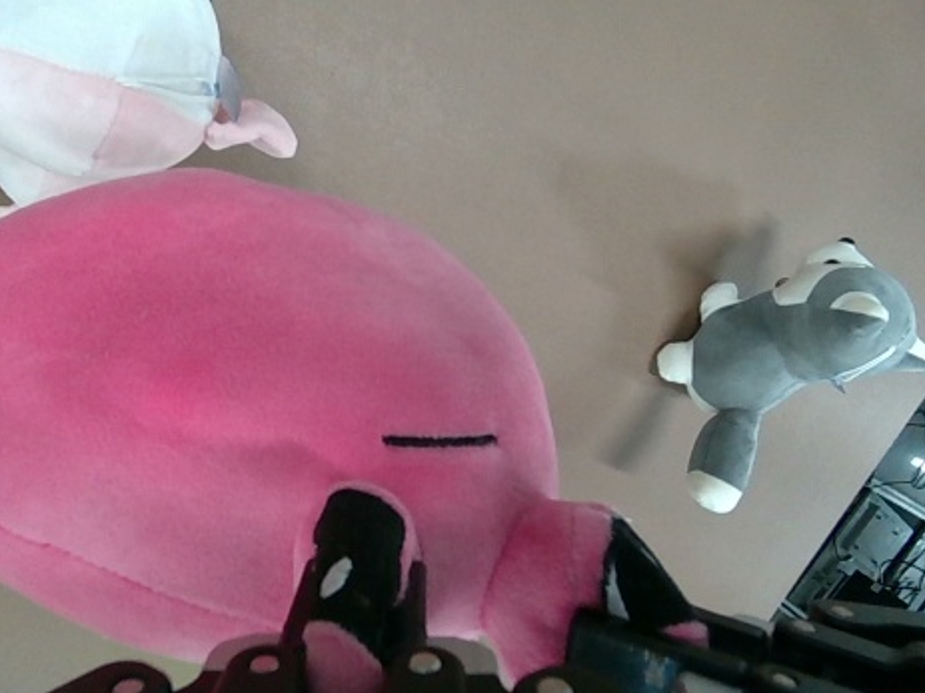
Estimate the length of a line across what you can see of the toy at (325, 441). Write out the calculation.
True span ≈ 12.4 cm
Opposite edges: (56, 610), (512, 326)
Span in the image = √((512 − 56)² + (610 − 326)²) = 537 px
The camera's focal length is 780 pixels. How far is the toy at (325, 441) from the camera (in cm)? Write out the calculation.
Distance from the camera = focal length × true span ÷ span in the image = 780 × 12.4 ÷ 537 = 18.0 cm
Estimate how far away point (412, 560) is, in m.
0.153
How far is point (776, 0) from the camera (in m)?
0.638
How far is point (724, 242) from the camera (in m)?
0.722
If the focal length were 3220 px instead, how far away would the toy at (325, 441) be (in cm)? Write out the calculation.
Distance from the camera = focal length × true span ÷ span in the image = 3220 × 12.4 ÷ 537 = 74.4 cm
